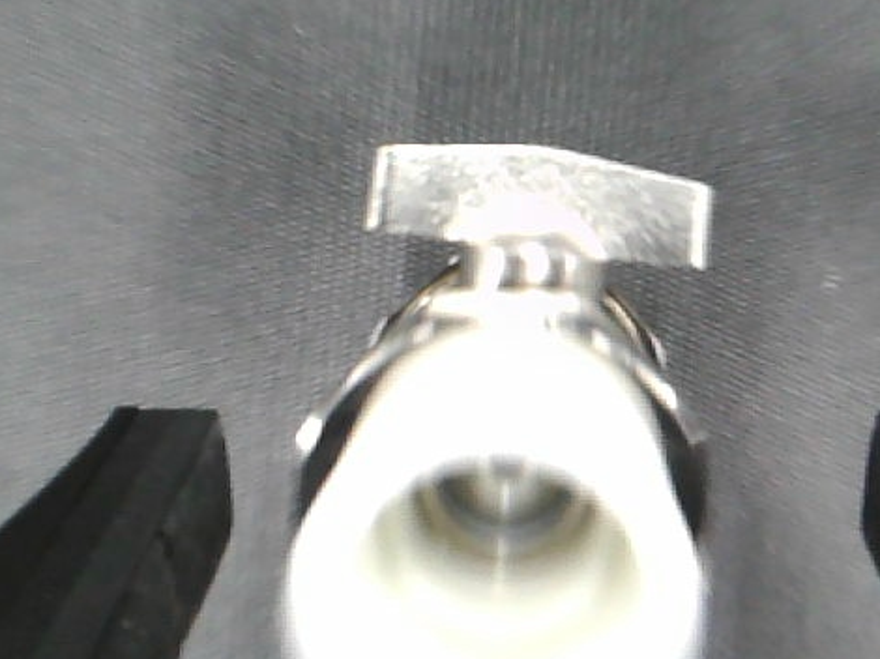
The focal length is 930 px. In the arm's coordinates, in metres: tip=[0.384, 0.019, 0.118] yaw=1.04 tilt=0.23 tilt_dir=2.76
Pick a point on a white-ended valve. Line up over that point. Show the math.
White-ended valve: at (498, 553)
Going straight down, the gripper lands at: (548, 456)
Error right in the image ≈ -0.007 m
Error up in the image ≈ -0.020 m
Image right, in the arm's axes = (cos(yaw), sin(yaw)) = (cos(1.04), sin(1.04)) = (0.506, 0.862)
Image up, in the arm's axes = (-sin(yaw), cos(yaw)) = (-0.862, 0.506)
Move = error right × image right + error up × image up = -0.007 × (0.506, 0.862) + (-0.020) × (-0.862, 0.506) = (0.014, -0.016) m
Goal = tip + move = (0.384, 0.019) + (0.014, -0.016) = (0.398, 0.003) m
Distance to move = √(0.014² + (-0.016)²) = 0.021 m
Lined up before moving (within 0.02 m)? 0.021 ≥ 0.02, so no
